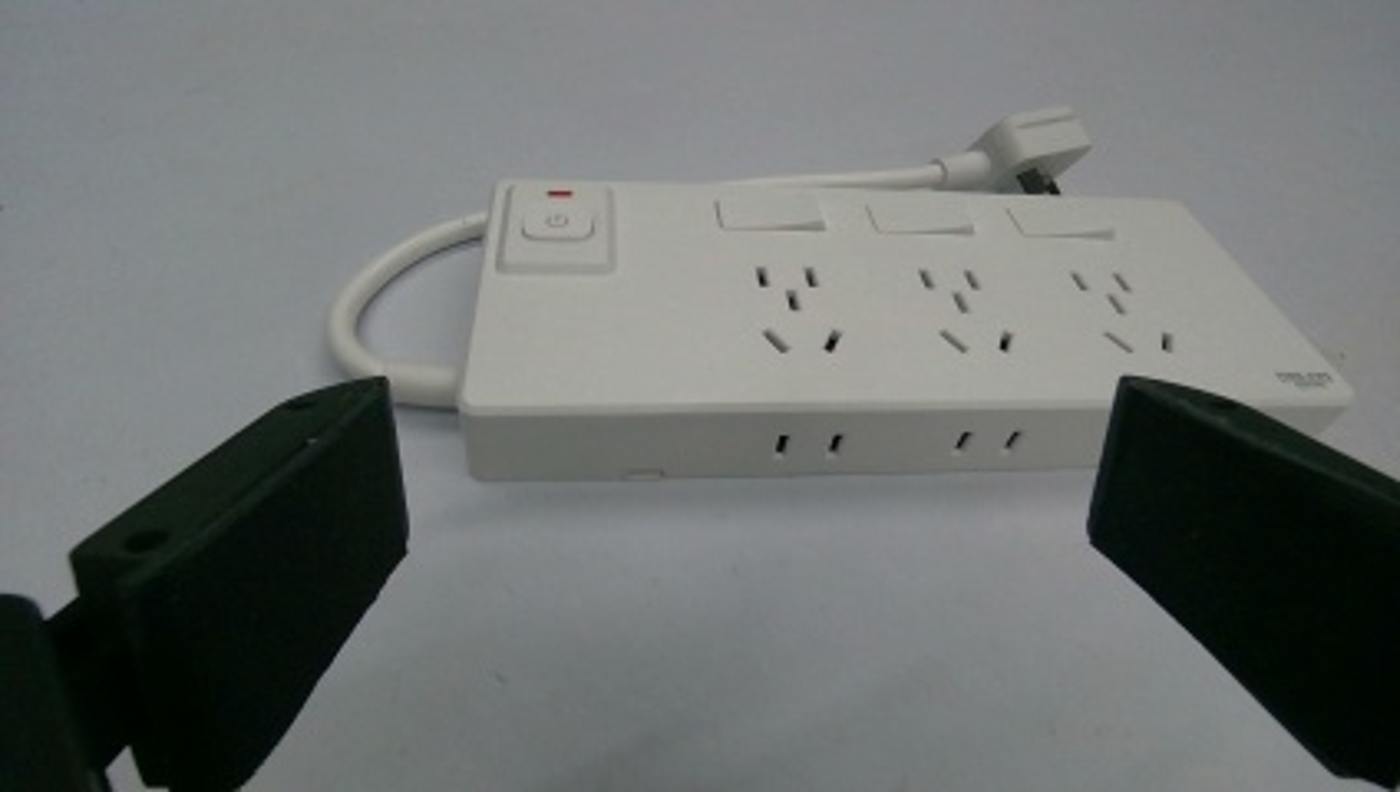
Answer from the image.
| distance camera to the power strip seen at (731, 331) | 17.0 centimeters |
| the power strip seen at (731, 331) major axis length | 20.9 centimeters |
